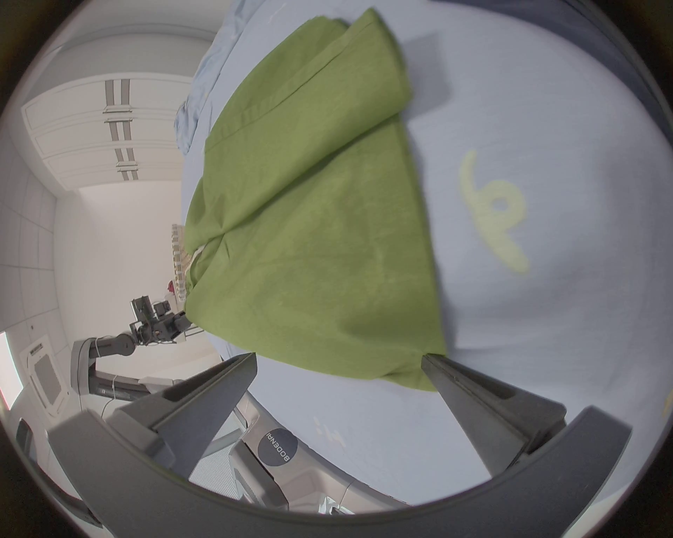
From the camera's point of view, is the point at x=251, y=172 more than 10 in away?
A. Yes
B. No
B.

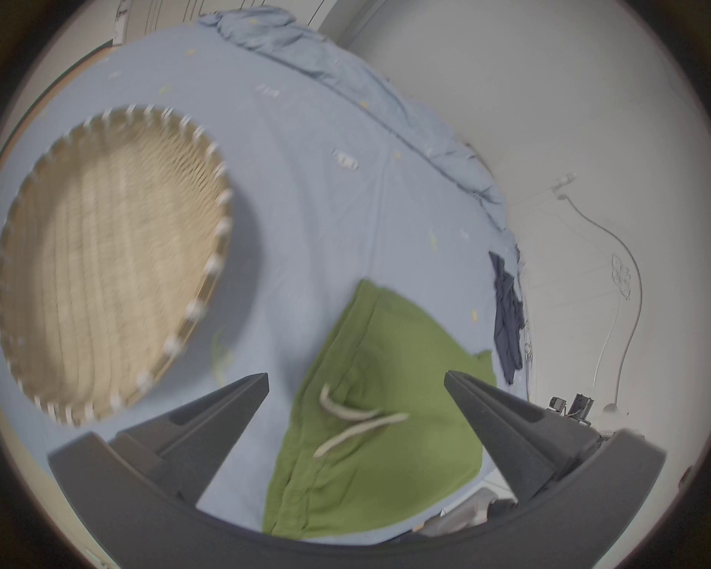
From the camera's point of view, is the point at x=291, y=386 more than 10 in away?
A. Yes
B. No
B.

